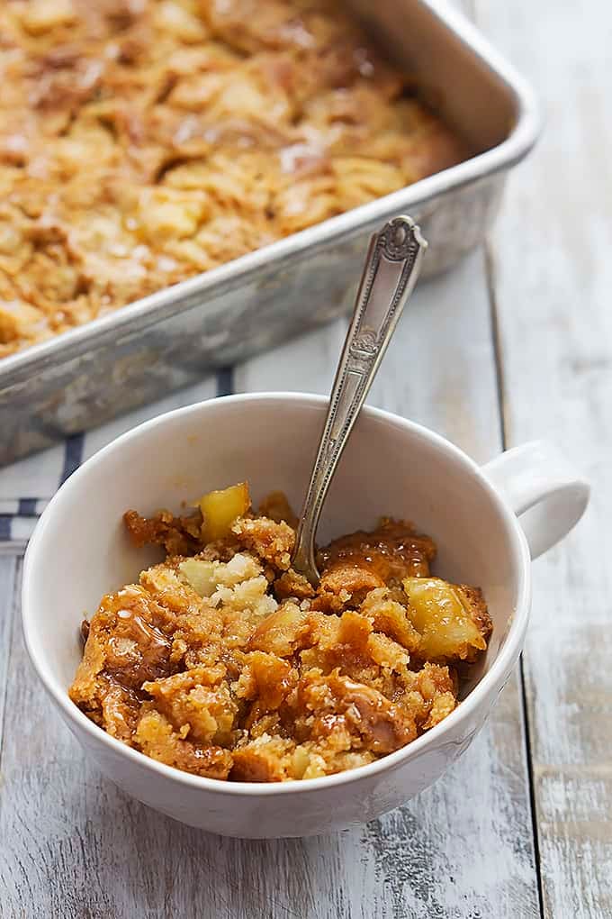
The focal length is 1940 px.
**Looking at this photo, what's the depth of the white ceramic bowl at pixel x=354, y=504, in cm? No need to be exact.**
48 centimetres

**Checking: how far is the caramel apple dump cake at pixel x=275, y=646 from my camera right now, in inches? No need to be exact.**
17 inches

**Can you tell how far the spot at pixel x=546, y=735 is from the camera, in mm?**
483 millimetres

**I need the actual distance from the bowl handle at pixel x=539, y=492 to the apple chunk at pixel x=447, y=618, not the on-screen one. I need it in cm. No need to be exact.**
4 centimetres

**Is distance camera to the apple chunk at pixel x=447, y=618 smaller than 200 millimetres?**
no

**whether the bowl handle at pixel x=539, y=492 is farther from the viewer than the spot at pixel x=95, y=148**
no

